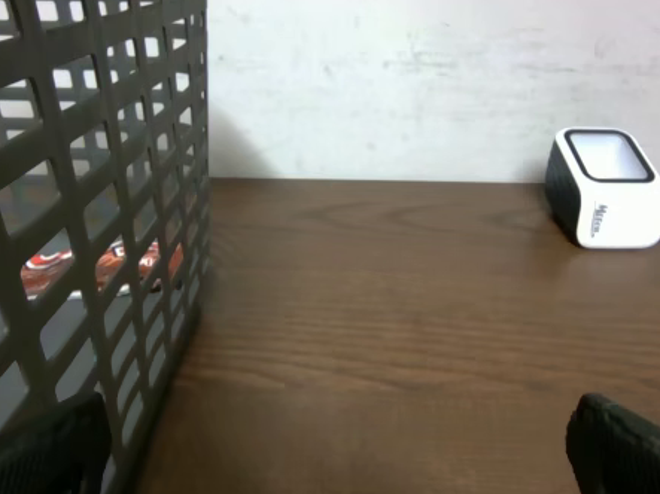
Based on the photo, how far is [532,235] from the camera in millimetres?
495

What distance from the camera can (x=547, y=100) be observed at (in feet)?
1.838

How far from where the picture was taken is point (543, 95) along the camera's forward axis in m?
0.557

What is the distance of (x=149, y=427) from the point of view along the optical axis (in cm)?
29.3

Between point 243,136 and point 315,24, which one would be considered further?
point 243,136

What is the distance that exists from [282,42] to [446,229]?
0.273 metres

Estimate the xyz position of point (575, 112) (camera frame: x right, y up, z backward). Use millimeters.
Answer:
(291, 160, -567)

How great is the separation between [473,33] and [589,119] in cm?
17.9

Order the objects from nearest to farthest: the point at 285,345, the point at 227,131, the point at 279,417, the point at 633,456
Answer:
the point at 633,456, the point at 279,417, the point at 285,345, the point at 227,131

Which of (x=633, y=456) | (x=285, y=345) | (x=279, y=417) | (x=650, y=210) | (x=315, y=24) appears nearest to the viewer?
(x=633, y=456)

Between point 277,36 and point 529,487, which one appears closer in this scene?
point 529,487

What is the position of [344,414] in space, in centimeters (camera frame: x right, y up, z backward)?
(0.9, -10.6, -30.4)

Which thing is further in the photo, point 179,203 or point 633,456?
point 179,203

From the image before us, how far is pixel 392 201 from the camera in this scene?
1.847 feet

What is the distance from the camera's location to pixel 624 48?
0.529 meters

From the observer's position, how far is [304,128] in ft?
1.918

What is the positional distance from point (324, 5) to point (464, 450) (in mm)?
451

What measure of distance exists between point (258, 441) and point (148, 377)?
0.075 m

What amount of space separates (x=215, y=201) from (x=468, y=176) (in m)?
0.314

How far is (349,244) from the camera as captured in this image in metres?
0.480

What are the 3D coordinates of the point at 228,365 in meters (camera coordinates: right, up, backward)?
(-0.071, -0.083, -0.340)

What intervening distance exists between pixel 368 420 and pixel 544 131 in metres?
0.441

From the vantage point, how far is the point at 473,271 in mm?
440
